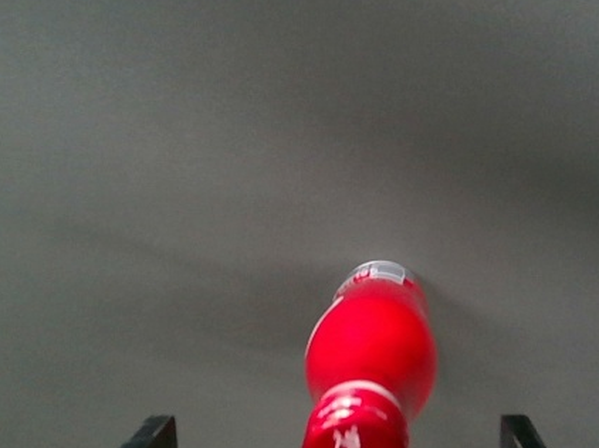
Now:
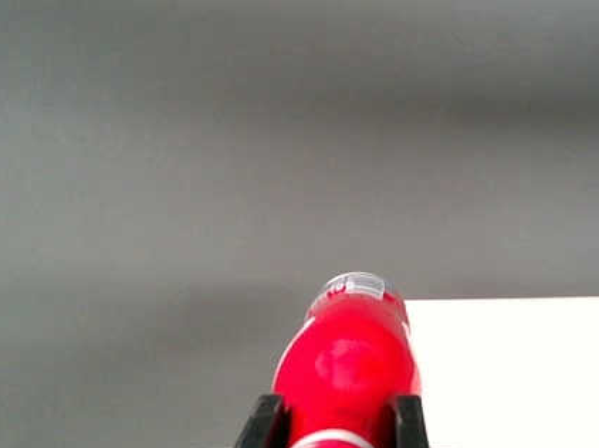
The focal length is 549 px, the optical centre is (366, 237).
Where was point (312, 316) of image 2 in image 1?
moved
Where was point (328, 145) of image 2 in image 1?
[531, 228]
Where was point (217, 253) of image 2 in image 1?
hidden
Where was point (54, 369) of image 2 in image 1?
[96, 418]
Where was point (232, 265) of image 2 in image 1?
hidden
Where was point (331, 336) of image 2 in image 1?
moved
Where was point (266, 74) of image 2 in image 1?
[476, 112]
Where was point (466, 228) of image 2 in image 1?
out of view
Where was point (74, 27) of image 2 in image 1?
out of view
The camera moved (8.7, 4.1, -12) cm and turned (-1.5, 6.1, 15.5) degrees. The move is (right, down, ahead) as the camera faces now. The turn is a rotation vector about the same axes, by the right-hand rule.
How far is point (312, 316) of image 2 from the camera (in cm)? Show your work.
Same point in image 1: it moved, so can't triangulate
Depth ~ 18.7 cm
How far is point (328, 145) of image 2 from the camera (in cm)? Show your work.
Same point in image 1: (531, 228)
Lens distortion: small
Corrected for the turn = (531, 228) rotated by (1.5, -6.1, -15.5) degrees = (460, 179)
Shift in x = 460 - 328 = 132 px
Pixels from centre = 460 - 366 = 94 px
Depth = (focal length * move right - pixels from centre * move ahead) / shift = (549 * 8.7 - 94 * (-12)) / 132 = (4776.3 - (-1128)) / 132 = 5904.3 / 132 = 44.7 cm
